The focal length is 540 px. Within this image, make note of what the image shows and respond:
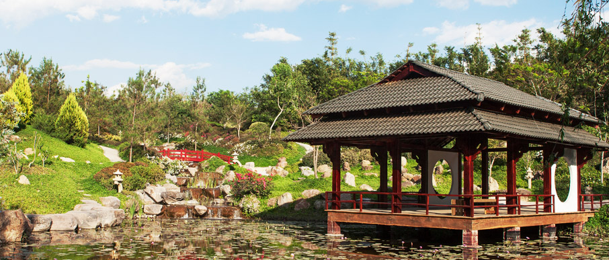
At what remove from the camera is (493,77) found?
41987 millimetres

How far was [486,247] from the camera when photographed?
13.6 meters

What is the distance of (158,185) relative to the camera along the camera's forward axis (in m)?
26.0

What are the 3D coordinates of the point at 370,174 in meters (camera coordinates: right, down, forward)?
(3.89, 2.63, 31.98)

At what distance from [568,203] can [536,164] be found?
1426 centimetres

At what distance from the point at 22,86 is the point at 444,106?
30401 millimetres

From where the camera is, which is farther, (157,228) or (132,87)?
(132,87)

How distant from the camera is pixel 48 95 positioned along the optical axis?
132 ft

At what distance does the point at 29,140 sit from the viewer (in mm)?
31403

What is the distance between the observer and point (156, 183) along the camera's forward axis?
86.3ft

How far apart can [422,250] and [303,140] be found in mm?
5069

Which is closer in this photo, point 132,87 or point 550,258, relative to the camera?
point 550,258

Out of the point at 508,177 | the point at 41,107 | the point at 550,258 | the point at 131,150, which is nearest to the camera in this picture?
the point at 550,258

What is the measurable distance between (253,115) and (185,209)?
27.7m

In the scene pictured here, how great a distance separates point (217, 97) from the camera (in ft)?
205

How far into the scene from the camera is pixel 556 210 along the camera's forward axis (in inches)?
655

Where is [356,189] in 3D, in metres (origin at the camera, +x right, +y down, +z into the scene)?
(2.60, 2.98, 26.94)

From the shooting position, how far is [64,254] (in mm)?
11703

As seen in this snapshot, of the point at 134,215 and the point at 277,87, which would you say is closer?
the point at 134,215

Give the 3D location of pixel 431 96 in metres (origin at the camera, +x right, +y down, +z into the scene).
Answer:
(3.56, -0.94, 15.07)

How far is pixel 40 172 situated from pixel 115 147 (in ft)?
57.9

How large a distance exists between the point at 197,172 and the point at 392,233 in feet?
50.5

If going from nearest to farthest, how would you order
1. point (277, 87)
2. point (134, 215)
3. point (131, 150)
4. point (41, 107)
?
point (134, 215) < point (131, 150) < point (41, 107) < point (277, 87)
